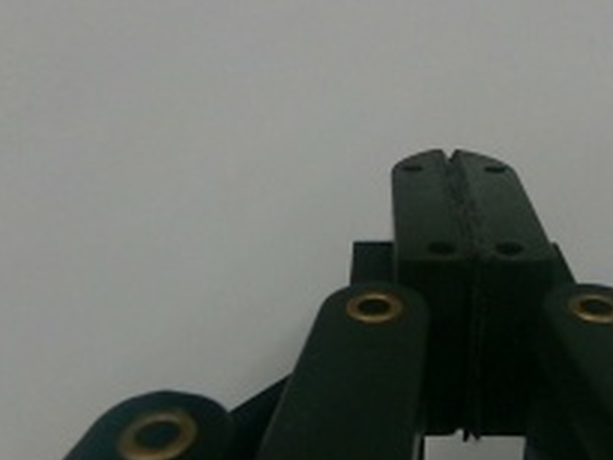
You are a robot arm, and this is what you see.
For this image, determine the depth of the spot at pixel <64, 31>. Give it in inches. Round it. 8 in
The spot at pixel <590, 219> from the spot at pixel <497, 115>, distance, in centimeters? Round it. 4 cm
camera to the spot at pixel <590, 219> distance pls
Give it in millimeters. 137 mm
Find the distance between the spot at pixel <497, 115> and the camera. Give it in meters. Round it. 0.16 m
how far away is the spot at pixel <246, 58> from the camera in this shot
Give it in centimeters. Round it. 19 cm
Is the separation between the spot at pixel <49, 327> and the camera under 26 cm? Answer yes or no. yes
